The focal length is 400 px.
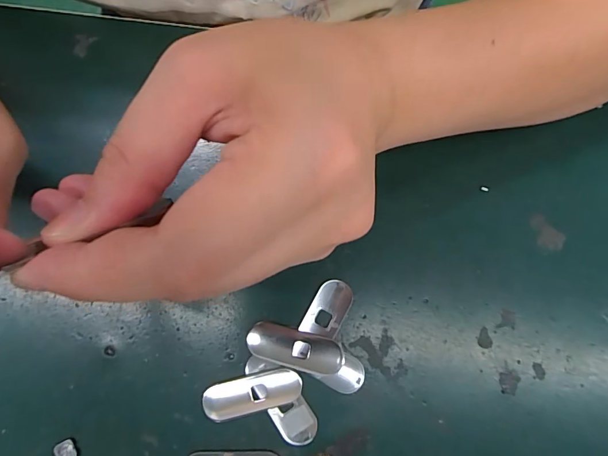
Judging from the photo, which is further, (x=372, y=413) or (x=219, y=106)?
(x=372, y=413)

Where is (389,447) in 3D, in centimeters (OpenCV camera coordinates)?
(4.4, 11.2, 20.5)

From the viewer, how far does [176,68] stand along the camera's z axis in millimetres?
105

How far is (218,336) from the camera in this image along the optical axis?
218 mm

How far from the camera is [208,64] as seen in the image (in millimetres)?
104

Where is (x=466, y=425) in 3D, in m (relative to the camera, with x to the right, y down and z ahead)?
(0.083, 0.102, 0.206)

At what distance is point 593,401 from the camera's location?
0.679 ft

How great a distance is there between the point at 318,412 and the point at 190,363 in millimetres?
72

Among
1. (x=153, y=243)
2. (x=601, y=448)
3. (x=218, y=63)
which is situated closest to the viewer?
(x=153, y=243)

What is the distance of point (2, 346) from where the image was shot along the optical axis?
0.707 feet

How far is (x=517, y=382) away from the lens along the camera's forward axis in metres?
0.209

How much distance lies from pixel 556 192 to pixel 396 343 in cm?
12.8

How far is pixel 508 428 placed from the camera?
20.4 cm

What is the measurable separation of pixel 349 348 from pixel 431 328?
46 millimetres

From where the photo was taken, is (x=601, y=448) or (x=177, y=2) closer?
(x=601, y=448)

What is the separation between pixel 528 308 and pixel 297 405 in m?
0.135

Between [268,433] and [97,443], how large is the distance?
88 millimetres

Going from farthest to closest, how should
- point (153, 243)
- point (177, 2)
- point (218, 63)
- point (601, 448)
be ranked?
1. point (177, 2)
2. point (601, 448)
3. point (218, 63)
4. point (153, 243)

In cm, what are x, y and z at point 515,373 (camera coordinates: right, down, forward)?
(11.1, 7.6, 21.0)

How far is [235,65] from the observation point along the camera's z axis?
0.104 meters

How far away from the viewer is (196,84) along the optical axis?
10.5cm

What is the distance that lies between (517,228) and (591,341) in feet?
0.227

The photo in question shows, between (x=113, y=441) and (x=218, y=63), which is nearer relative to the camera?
(x=218, y=63)
